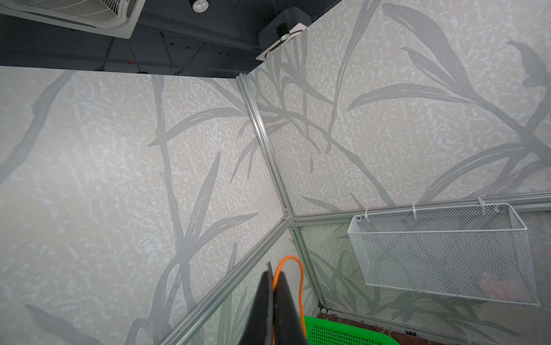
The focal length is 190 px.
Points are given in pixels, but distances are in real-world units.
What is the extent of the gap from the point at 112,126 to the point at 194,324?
1.460 feet

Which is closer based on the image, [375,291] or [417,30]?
[417,30]

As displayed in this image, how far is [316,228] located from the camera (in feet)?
2.545

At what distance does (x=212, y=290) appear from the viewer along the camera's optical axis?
50.3cm

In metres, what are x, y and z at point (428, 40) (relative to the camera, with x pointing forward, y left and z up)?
(0.447, -0.357, 0.285)

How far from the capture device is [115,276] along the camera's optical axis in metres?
0.377

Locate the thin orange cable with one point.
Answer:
(302,286)

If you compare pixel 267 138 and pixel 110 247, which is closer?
pixel 110 247

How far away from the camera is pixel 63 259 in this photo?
0.330 meters

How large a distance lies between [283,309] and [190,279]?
51.0 centimetres

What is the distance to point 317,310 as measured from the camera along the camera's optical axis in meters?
0.834

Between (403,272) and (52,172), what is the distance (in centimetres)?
81.2

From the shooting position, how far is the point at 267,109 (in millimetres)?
734

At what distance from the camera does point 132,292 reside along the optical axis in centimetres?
39.2

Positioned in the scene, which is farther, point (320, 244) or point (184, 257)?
point (320, 244)

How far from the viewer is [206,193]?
1.835ft

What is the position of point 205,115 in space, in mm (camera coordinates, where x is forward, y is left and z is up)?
(598, 215, 162)

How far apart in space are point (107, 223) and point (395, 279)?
2.369 ft
